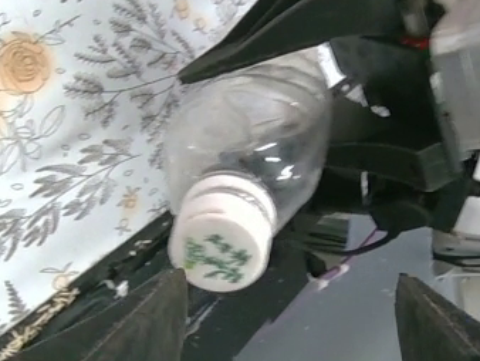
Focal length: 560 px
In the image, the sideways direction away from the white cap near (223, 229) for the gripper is right.
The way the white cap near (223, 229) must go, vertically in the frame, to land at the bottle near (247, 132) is up.
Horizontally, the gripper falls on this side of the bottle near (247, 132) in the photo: right
